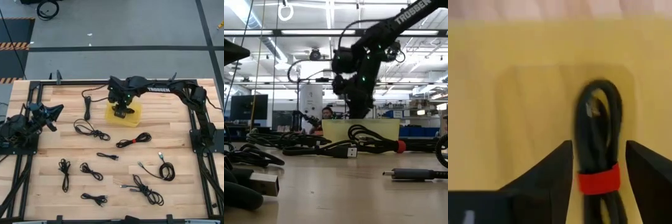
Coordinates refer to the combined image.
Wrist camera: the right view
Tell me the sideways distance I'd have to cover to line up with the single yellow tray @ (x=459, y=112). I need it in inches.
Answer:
Left: 4.3in.
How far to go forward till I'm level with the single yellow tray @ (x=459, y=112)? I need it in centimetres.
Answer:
5.7cm.
